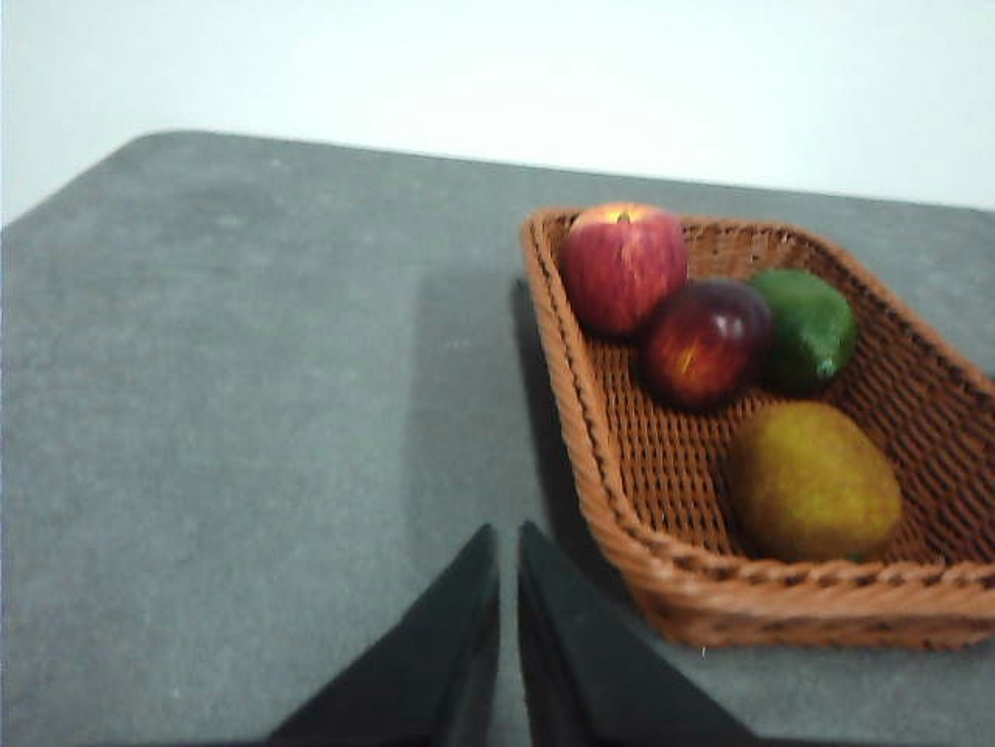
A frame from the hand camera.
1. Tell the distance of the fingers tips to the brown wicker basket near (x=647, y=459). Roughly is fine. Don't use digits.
twenty-one centimetres
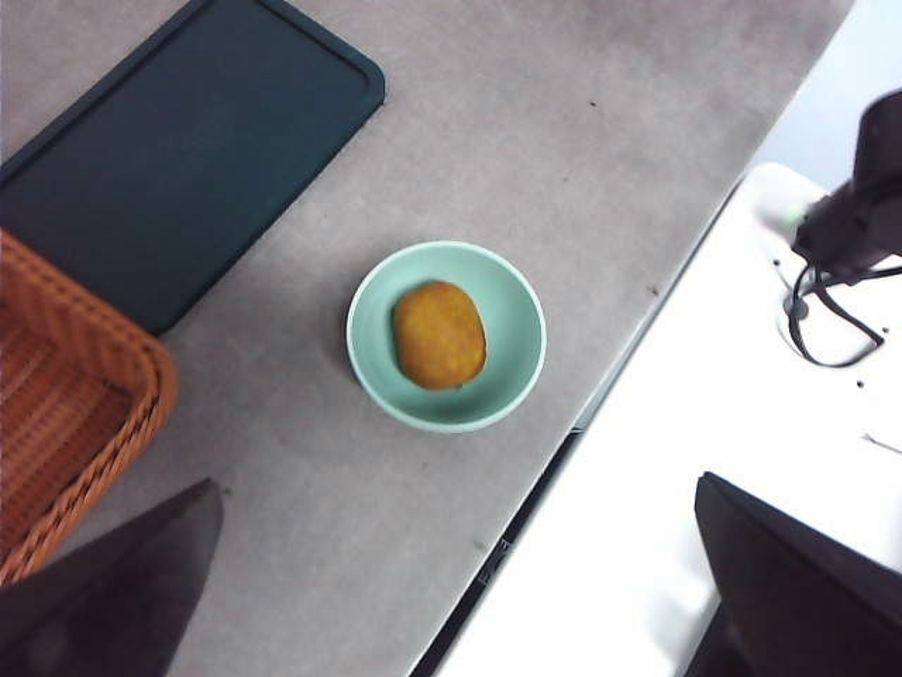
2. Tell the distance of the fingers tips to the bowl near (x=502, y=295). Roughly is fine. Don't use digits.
thirty centimetres
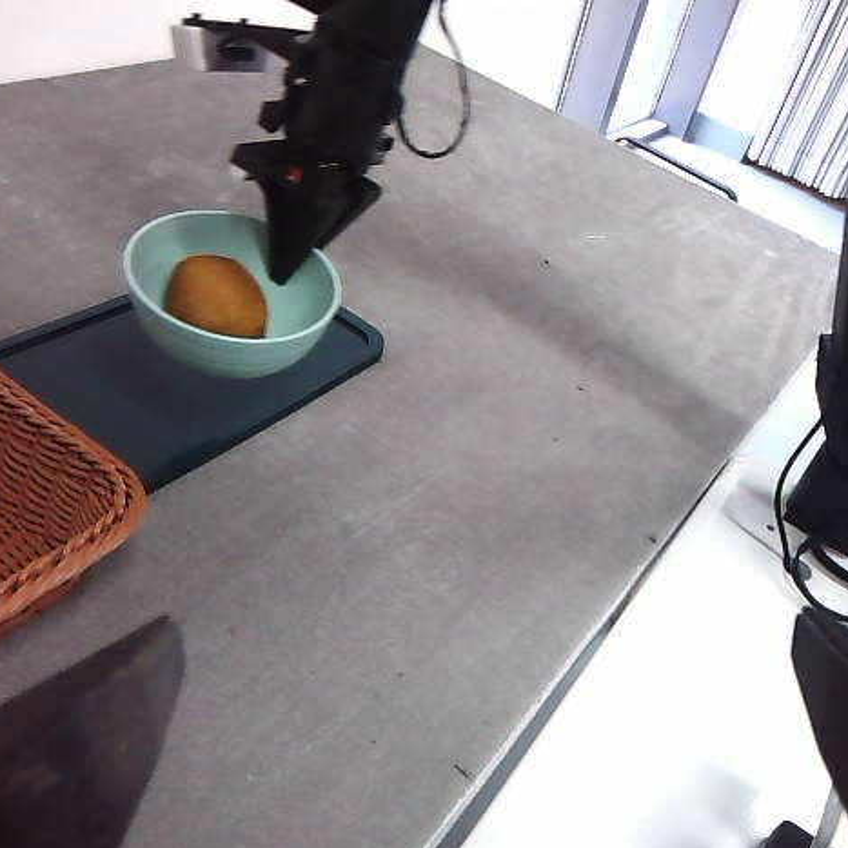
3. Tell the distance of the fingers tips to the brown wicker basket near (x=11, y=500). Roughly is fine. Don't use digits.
forty-one centimetres
